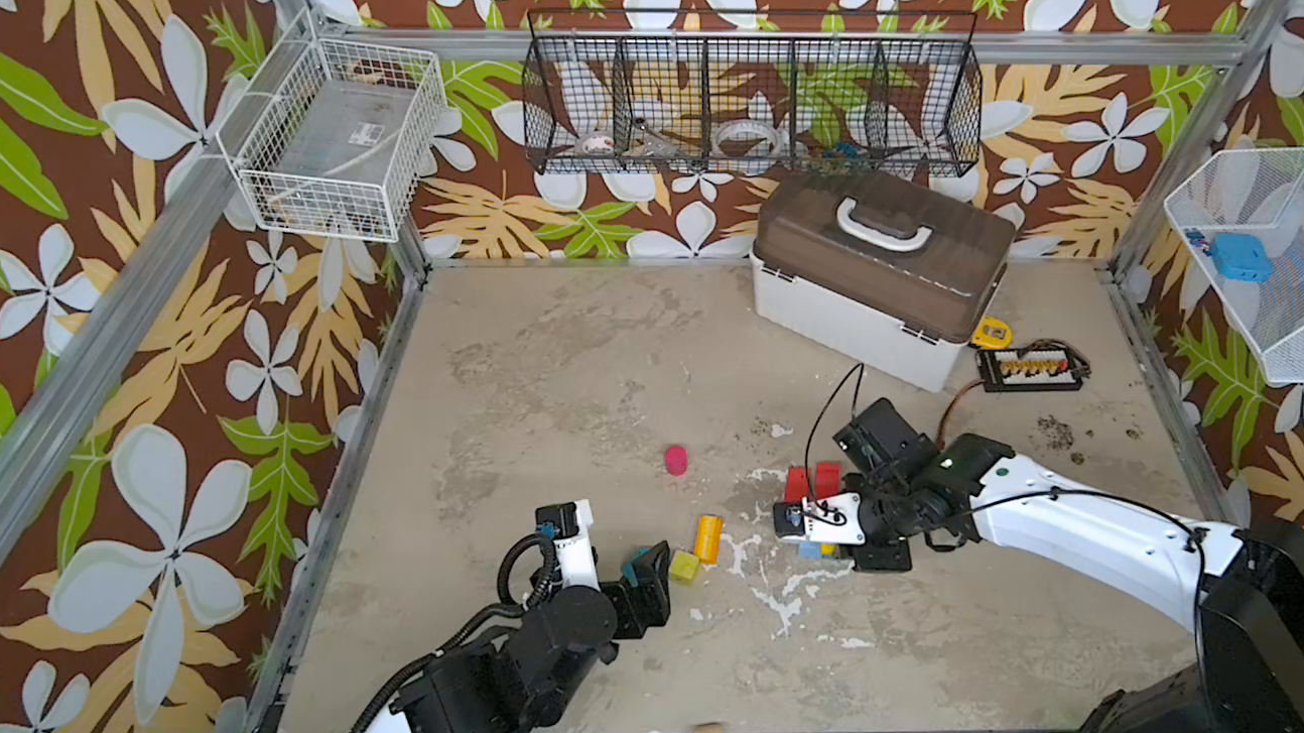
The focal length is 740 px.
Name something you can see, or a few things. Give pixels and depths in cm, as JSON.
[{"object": "yellow tape measure", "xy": [991, 334], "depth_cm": 111.2}, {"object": "blue object in basket", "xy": [1241, 256], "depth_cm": 87.2}, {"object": "white toolbox brown lid", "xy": [881, 266], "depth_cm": 95.9}, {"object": "orange supermarket block", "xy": [710, 529], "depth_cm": 92.6}, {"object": "black wire basket", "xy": [623, 93], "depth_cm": 99.0}]
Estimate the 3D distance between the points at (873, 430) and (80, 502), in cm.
67.5
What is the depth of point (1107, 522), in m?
0.521
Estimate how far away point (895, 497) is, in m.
0.696
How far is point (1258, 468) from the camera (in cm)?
94.5
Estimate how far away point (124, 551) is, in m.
0.661
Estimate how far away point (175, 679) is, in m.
0.720
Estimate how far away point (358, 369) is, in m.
1.092
